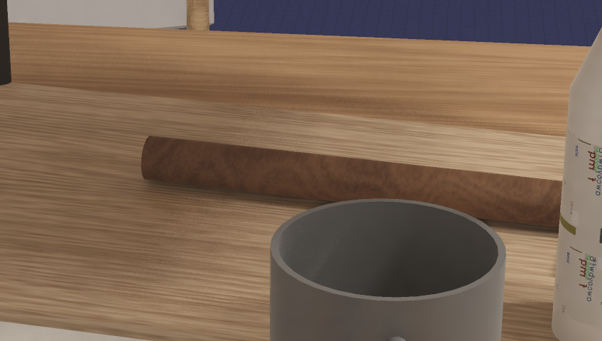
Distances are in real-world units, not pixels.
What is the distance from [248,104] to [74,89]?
110 millimetres

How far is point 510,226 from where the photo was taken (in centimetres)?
93.9

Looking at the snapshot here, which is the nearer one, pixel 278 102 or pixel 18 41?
pixel 278 102

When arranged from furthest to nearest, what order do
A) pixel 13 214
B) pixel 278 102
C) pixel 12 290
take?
1. pixel 278 102
2. pixel 13 214
3. pixel 12 290

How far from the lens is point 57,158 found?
1016mm

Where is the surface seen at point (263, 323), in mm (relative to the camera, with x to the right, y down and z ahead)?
(-18, 72, 836)

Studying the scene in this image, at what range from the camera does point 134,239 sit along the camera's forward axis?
36.15 inches

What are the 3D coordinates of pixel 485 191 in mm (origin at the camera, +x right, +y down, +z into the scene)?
(96, 11, 930)

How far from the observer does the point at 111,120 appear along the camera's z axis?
3.514ft

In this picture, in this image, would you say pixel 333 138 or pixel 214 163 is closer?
pixel 214 163

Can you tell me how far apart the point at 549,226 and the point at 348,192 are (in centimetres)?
10.8

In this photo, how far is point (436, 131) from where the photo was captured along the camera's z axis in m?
1.061

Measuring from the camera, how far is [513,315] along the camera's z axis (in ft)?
2.776

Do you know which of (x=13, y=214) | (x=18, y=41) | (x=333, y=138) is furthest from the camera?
(x=18, y=41)

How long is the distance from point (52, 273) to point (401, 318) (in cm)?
27.9

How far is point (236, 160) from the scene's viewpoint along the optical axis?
961 mm

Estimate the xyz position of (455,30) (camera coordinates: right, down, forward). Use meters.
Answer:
(0.340, -0.307, 3.915)

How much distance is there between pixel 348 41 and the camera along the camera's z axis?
123.3 centimetres

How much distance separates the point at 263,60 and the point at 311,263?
481 mm

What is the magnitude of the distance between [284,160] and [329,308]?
304 millimetres

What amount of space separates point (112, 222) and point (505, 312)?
8.63 inches

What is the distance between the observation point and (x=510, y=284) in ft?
2.875
